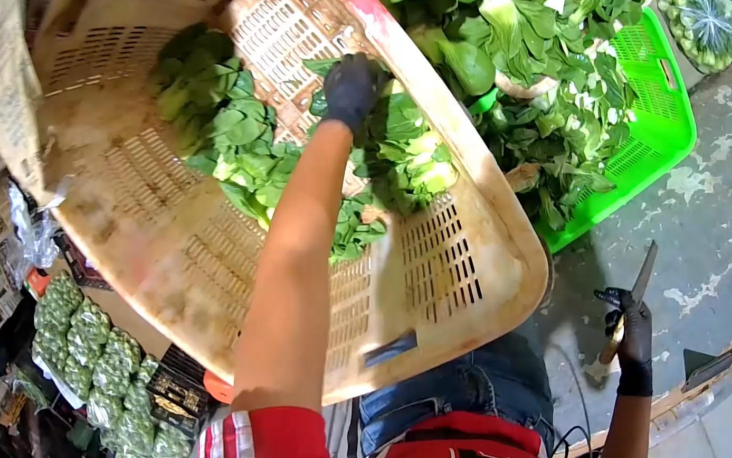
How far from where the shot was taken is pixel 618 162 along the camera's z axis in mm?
800

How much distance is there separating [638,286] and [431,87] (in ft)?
1.375

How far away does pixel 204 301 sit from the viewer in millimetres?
475

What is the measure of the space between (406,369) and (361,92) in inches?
14.95

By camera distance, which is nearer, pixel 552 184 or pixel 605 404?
pixel 605 404

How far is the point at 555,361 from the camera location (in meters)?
0.646

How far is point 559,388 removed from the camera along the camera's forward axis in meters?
0.588

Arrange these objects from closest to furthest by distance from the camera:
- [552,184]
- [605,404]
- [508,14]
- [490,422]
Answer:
[490,422] < [508,14] < [605,404] < [552,184]

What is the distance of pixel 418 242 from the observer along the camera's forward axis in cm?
55.4

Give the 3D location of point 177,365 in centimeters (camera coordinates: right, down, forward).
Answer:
(-115.2, 79.5, 158.2)

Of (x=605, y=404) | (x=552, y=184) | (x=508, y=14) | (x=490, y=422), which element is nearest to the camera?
(x=490, y=422)

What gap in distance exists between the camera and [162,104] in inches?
20.46

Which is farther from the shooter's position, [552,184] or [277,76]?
[552,184]

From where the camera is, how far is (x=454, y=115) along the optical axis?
0.220 meters

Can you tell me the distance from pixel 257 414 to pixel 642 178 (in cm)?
111.0

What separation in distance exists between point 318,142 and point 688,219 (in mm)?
929

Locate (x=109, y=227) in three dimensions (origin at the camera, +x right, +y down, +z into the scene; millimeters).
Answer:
(-391, -5, 379)

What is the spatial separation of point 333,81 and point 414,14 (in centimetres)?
15.2

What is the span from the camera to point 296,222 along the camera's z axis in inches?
11.65

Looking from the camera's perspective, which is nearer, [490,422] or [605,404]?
[490,422]

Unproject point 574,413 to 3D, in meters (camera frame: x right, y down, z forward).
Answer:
(0.442, 0.400, 0.509)

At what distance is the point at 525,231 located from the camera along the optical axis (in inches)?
10.24

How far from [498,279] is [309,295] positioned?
226 mm
